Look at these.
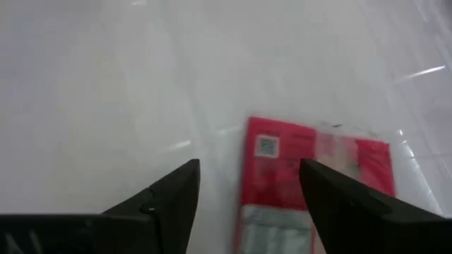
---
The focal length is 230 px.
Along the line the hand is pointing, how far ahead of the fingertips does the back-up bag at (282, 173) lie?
0.011 m.
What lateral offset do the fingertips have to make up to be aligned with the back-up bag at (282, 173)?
Right 0.019 m.
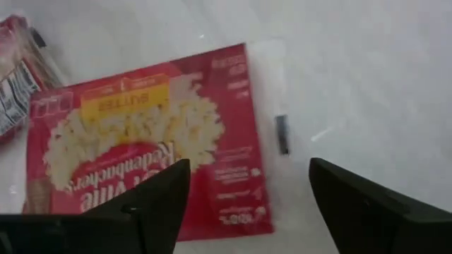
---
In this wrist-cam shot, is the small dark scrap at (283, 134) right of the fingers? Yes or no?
Yes.
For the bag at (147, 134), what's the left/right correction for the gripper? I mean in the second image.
Left 0.056 m.
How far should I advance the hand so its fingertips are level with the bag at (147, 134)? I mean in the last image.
0.024 m.
